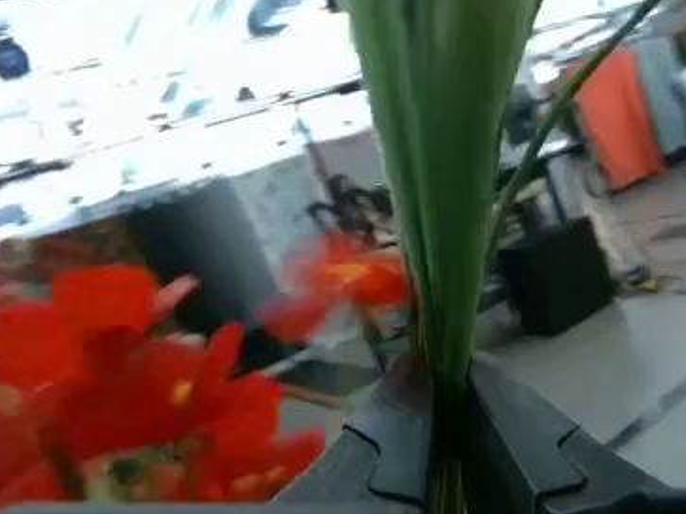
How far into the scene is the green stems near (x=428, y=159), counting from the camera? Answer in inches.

3.8 inches

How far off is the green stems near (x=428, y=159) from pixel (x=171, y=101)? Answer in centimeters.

418.2 centimeters

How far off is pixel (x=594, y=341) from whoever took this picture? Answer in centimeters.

314.3 centimeters

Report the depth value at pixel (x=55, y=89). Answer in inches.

145.8 inches

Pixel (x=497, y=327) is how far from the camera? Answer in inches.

155.9 inches

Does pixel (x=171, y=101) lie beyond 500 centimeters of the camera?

no

